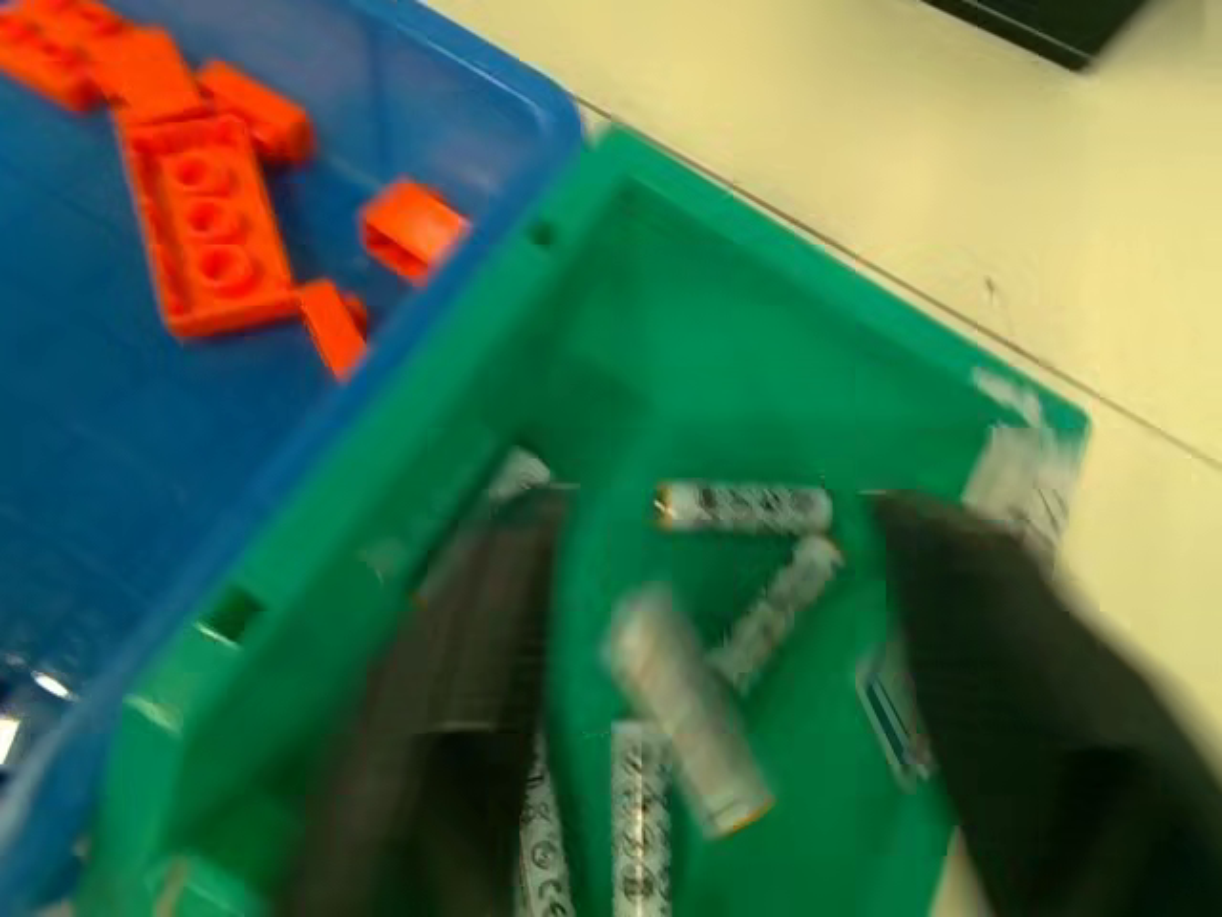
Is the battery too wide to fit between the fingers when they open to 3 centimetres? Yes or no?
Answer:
no
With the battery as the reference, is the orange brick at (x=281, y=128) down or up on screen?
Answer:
up
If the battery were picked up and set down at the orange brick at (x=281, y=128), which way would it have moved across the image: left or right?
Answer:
left
